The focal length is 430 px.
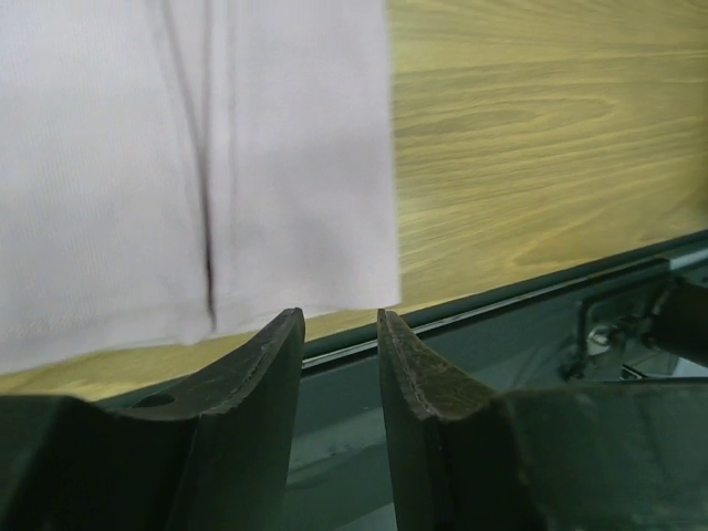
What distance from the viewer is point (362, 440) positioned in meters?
0.29

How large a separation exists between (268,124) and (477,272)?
165 mm

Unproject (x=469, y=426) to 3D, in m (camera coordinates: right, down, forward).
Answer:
(0.011, 0.015, 0.042)

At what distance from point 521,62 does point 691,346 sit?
264 mm

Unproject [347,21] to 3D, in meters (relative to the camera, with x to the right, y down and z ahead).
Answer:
(-0.004, -0.121, 0.207)

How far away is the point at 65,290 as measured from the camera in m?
0.20

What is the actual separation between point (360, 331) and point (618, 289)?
0.23 m

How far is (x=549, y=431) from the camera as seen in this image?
0.107ft

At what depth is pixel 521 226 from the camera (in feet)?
0.97

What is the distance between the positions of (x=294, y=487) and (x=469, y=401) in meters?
0.24

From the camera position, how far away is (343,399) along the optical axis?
27.3 cm

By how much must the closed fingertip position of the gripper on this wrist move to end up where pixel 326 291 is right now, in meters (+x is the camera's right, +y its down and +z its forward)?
(-0.011, -0.005, 0.095)

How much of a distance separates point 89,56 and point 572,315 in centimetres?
35.1

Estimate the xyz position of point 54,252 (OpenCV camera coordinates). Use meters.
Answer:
(-0.133, -0.008, 0.189)

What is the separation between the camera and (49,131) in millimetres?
176

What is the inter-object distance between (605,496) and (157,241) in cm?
21.0

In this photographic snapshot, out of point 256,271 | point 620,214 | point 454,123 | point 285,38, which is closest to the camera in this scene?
point 285,38

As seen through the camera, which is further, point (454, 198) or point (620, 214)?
point (620, 214)

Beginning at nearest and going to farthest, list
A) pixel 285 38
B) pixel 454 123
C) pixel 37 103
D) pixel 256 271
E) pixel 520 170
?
pixel 37 103, pixel 285 38, pixel 256 271, pixel 454 123, pixel 520 170

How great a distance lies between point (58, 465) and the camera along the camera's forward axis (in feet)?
0.11

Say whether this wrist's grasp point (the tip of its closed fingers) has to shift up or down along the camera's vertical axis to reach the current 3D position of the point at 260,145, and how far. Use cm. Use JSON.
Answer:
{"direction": "up", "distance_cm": 7.8}

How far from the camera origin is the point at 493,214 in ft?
0.93

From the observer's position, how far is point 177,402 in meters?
0.07

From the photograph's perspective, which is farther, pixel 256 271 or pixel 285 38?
pixel 256 271

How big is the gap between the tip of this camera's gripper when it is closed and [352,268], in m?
0.10

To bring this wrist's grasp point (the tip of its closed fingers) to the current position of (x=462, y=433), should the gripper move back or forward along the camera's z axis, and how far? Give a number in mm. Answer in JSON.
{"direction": "back", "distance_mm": 106}

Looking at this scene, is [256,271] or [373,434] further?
[373,434]
